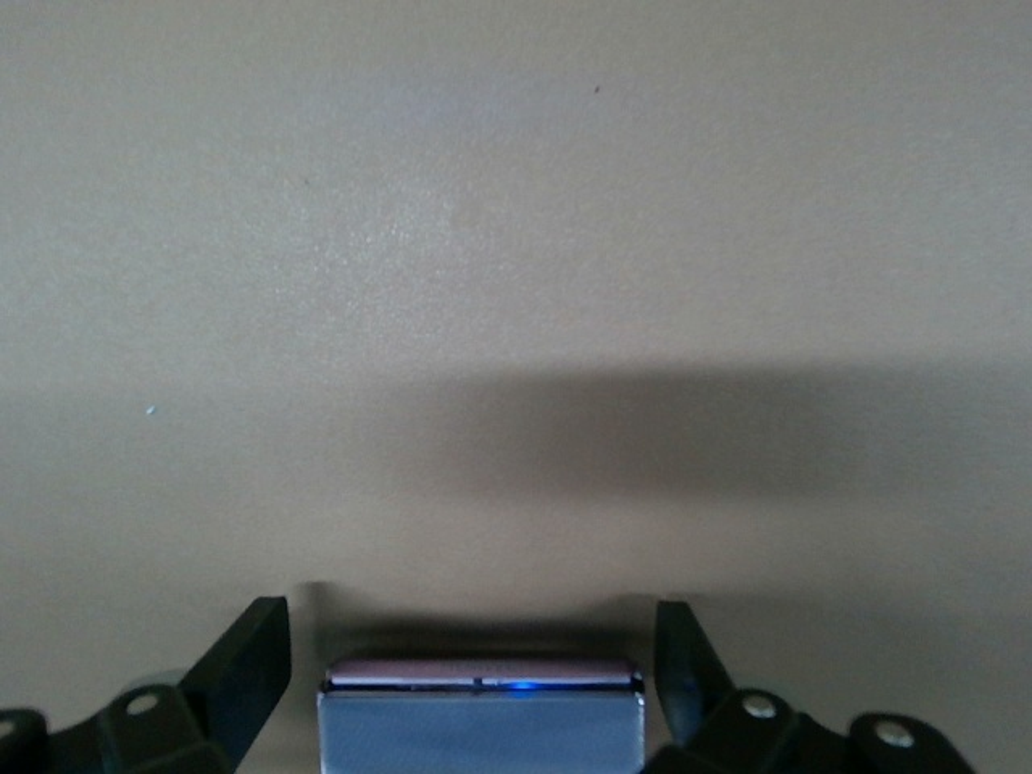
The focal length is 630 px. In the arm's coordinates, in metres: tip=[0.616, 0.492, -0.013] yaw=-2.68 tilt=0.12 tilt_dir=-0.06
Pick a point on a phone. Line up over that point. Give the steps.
Phone: pixel (478, 710)
Spot straight below the gripper: (479, 616)
Offset right in the picture ≈ 0.004 m
Offset up in the picture ≈ -0.010 m
Picture right, in the arm's axes = (cos(yaw), sin(yaw)) = (cos(-2.68), sin(-2.68)) = (-0.895, -0.445)
Picture up, in the arm's axes = (-sin(yaw), cos(yaw)) = (0.445, -0.895)
Move = offset right × picture right + offset up × picture up = 0.004 × (-0.895, -0.445) + (-0.010) × (0.445, -0.895) = (-0.008, 0.007) m
New position = tip + move = (0.616, 0.492) + (-0.008, 0.007) = (0.608, 0.499) m
Distance to move = √((-0.008)² + 0.007²) = 0.011 m
Lined up already (within 0.02 m)? 0.011 < 0.02, so yes
